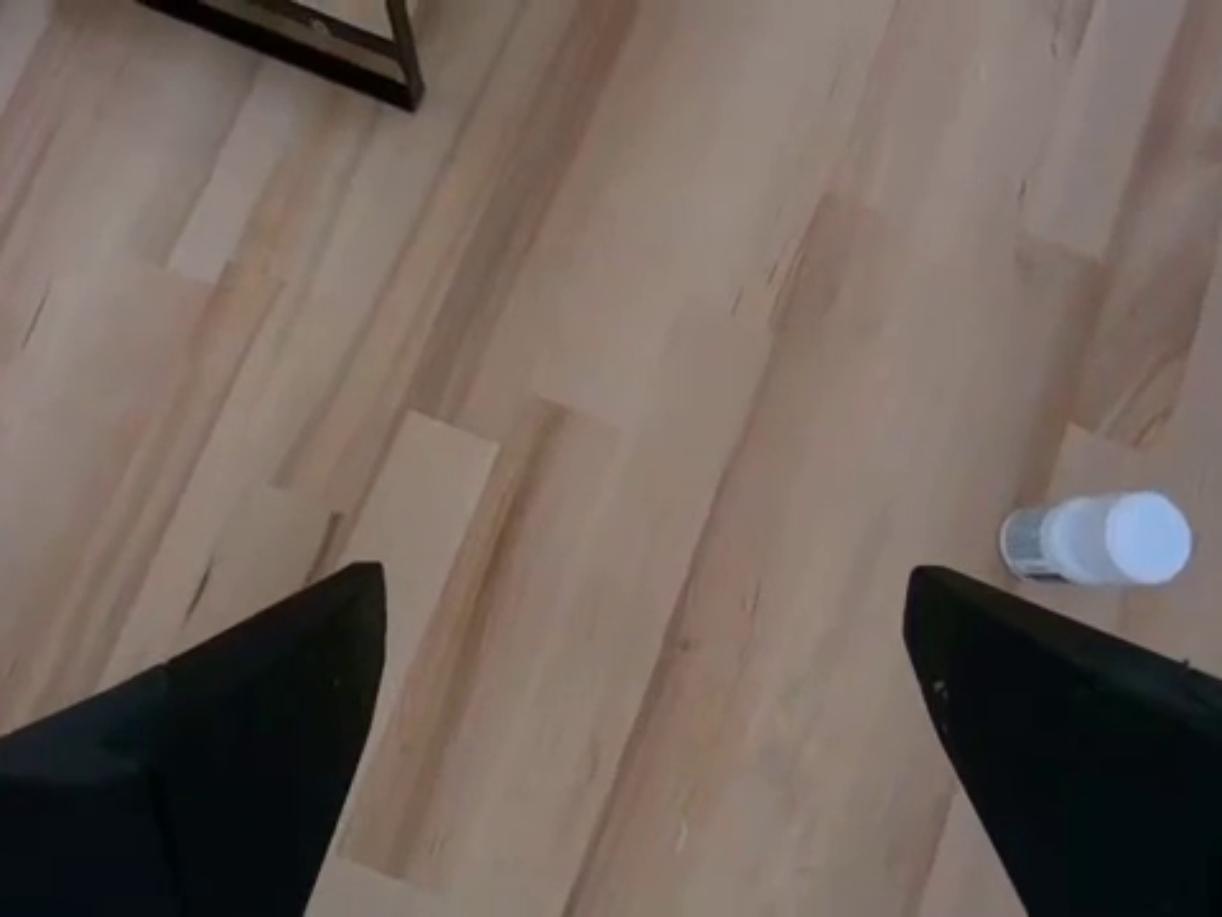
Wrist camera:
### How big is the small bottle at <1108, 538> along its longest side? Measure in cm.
7.1 centimetres.

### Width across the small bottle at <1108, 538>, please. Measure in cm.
3.3 centimetres.

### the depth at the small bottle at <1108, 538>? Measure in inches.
11.7 inches.

